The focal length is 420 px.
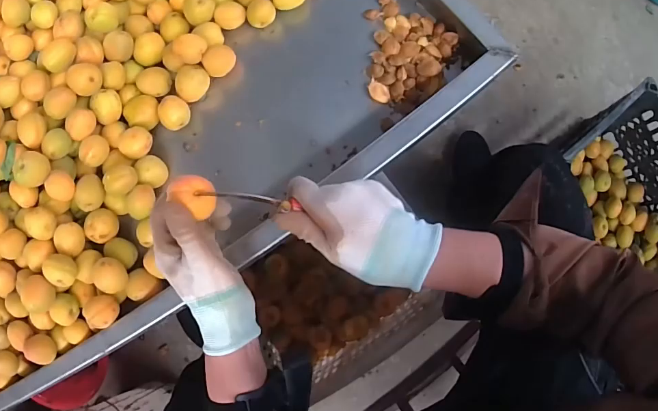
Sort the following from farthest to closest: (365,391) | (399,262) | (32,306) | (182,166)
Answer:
(365,391), (182,166), (32,306), (399,262)

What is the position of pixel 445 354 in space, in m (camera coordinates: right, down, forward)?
(0.252, 0.300, 0.805)

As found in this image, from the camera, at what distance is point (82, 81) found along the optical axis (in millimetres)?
421

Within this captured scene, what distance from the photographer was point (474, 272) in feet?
1.097

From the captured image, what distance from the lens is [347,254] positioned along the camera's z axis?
0.335m

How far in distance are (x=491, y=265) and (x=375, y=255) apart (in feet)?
0.335

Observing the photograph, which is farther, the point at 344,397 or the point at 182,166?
the point at 344,397

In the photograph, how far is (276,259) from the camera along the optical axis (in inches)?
29.95

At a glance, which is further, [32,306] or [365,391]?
[365,391]

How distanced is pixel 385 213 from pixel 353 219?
0.106ft

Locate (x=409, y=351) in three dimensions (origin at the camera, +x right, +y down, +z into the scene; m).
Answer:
(0.182, 0.302, 0.841)

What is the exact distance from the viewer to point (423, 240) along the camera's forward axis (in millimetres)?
339

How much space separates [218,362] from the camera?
34.2 cm

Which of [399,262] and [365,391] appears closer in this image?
[399,262]

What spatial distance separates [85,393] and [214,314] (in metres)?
0.696

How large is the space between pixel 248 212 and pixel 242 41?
0.755ft

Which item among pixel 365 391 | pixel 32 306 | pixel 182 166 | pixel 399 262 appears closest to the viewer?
pixel 399 262

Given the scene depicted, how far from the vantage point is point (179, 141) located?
502 millimetres

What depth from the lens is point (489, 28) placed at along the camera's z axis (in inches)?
17.31

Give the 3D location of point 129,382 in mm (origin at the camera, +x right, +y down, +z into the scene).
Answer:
(-445, 430, 848)

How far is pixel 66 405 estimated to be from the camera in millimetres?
754

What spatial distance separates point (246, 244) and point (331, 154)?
0.142 m

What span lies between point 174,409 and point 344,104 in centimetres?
40.3
